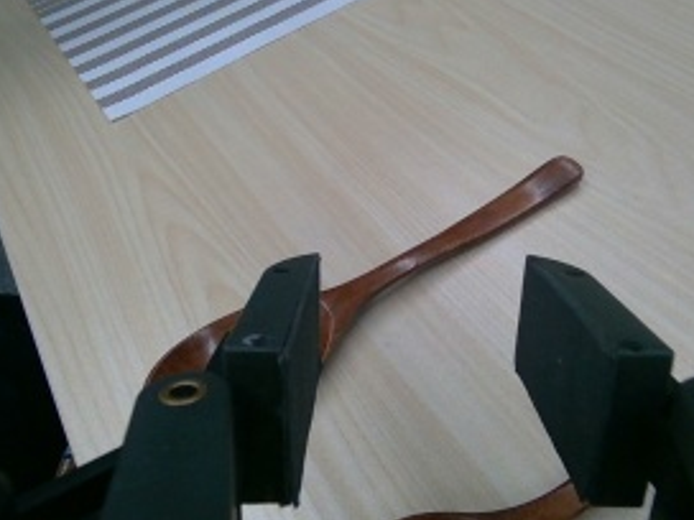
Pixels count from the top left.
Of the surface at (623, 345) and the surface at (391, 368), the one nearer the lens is the surface at (623, 345).
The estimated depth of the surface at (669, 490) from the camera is 7 centimetres.
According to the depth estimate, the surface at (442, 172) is 24 centimetres from the camera.
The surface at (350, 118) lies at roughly 27 centimetres from the camera.
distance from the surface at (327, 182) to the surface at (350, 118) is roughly 4 centimetres
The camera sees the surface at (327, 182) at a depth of 25 centimetres.
